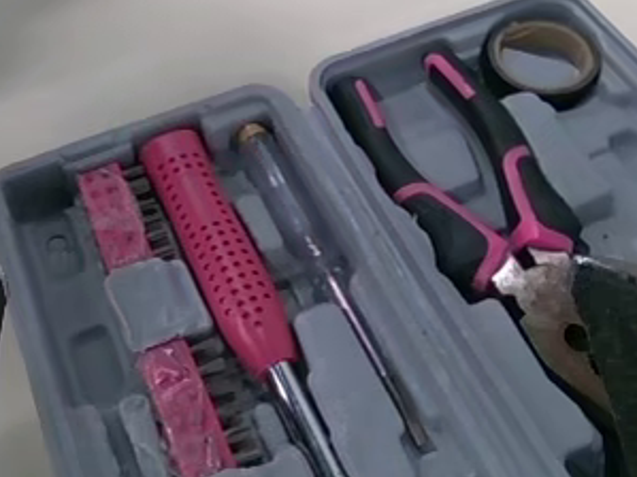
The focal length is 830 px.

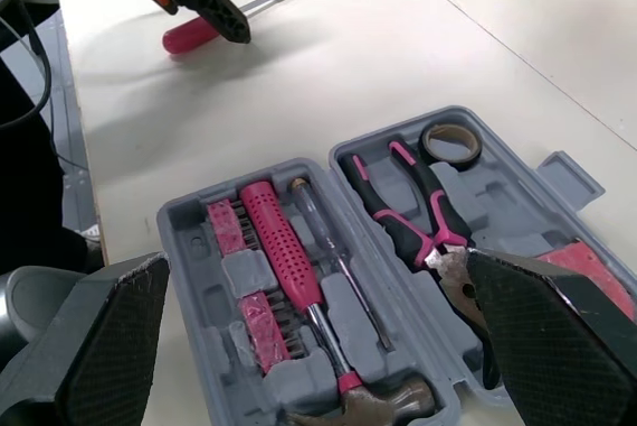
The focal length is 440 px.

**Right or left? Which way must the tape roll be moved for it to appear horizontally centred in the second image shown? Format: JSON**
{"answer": "left"}

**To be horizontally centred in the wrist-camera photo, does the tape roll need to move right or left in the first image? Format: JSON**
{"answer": "left"}

